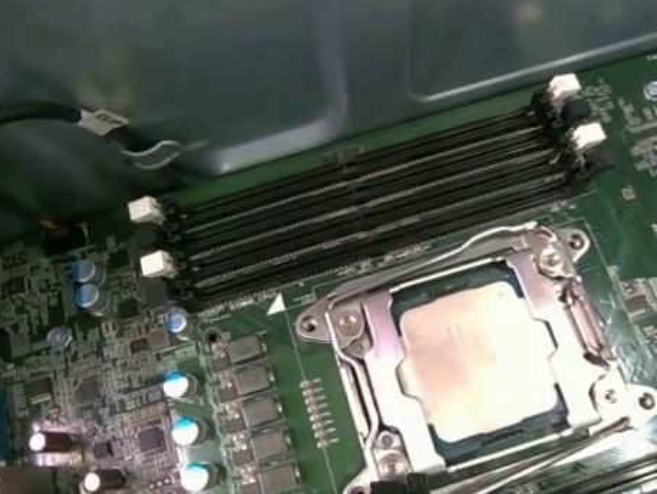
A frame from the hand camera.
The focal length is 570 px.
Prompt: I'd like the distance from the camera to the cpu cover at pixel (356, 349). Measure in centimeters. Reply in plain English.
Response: From where the picture was taken, the cpu cover at pixel (356, 349) is about 18.0 centimeters away.

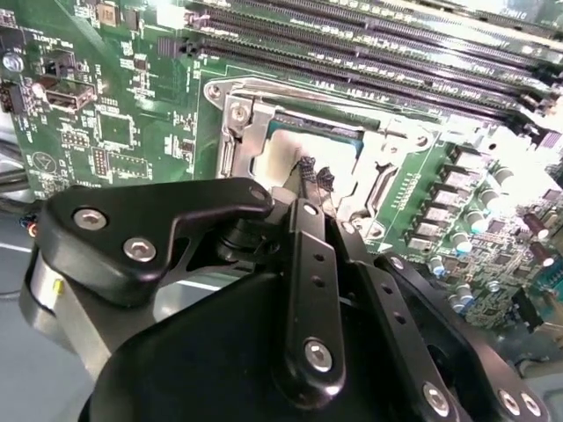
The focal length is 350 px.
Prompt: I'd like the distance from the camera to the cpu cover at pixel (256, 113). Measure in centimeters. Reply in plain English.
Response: From where the picture was taken, the cpu cover at pixel (256, 113) is about 14.9 centimeters away.

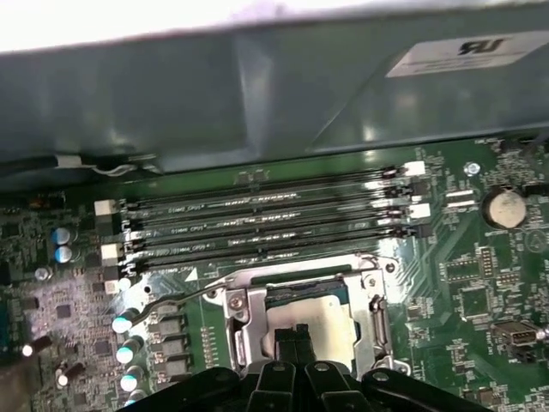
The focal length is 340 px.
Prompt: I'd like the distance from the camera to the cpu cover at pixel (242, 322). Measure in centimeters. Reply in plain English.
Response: From where the picture was taken, the cpu cover at pixel (242, 322) is about 17.2 centimeters away.

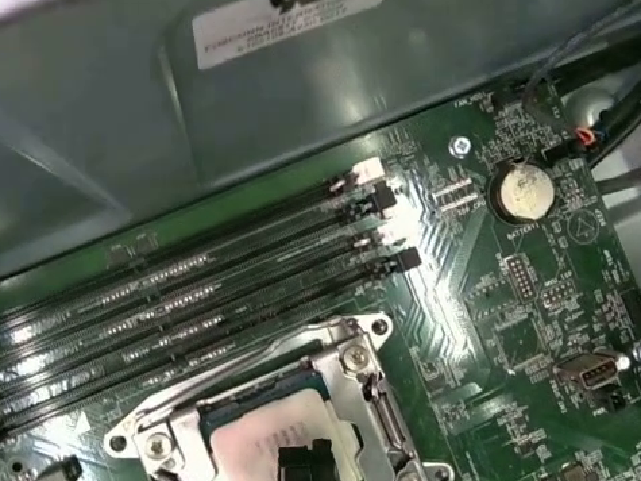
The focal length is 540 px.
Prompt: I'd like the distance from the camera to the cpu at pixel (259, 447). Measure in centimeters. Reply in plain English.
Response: From where the picture was taken, the cpu at pixel (259, 447) is about 16.7 centimeters away.

